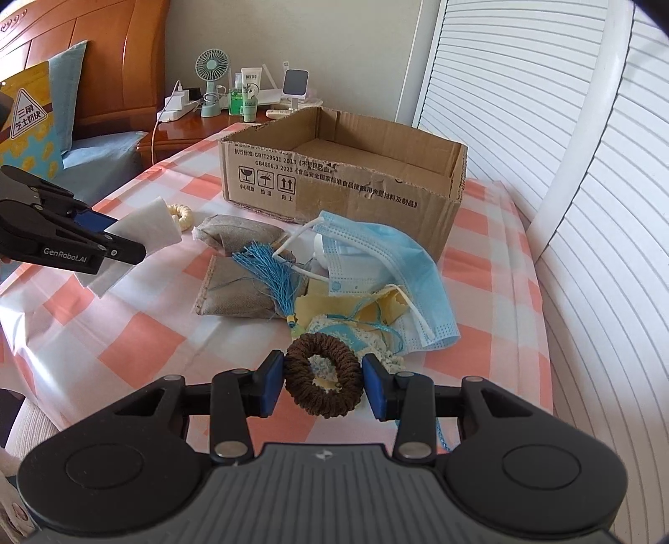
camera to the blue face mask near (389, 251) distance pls The depth is 22.7cm.
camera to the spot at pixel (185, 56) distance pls The depth is 77.0cm.
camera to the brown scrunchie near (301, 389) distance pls The depth is 13.6cm.
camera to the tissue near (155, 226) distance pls The depth is 21.9cm.
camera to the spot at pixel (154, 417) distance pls The depth is 6.8cm.
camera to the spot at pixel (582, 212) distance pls The depth is 29.5cm.
